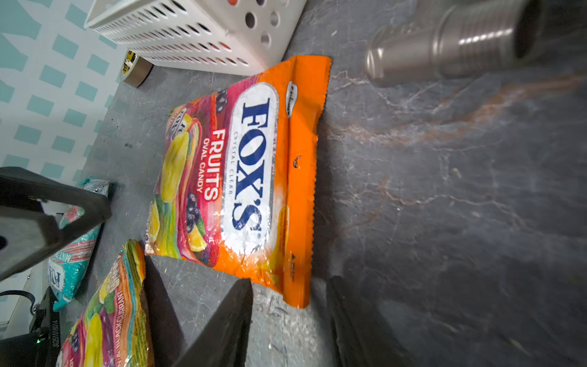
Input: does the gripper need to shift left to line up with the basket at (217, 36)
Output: Yes
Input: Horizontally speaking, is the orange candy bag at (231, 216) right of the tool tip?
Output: No
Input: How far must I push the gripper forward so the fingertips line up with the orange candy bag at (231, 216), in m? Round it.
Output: Approx. 0.04 m.
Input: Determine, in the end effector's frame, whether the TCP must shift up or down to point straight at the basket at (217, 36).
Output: Shift up.
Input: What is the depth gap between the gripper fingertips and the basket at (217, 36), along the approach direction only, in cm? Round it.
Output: 10 cm along the approach axis.
